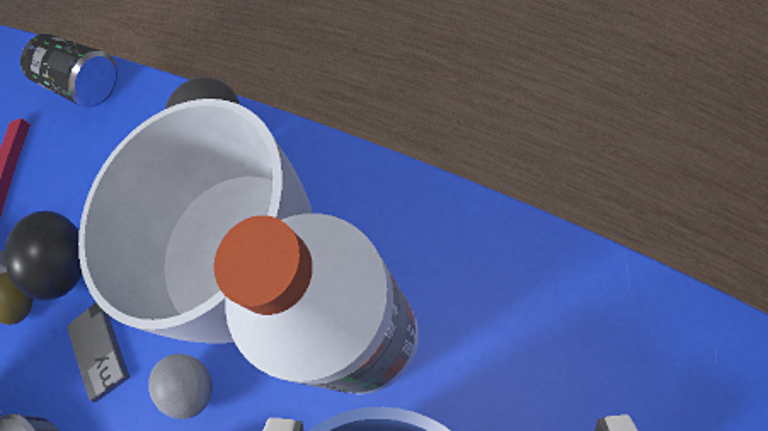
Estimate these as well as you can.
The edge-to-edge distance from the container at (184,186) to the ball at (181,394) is 1 centimetre.
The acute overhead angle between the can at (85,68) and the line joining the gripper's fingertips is 28°.
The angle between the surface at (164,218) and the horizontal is 81°.
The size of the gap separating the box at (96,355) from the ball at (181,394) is 4 centimetres.
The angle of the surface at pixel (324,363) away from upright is 36°.
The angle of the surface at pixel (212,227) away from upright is 90°.
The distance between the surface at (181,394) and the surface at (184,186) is 14 centimetres.
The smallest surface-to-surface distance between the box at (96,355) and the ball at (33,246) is 2 centimetres.
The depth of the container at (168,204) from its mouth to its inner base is 8 centimetres.
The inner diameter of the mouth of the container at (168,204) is 12 centimetres.
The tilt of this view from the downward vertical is 26°.
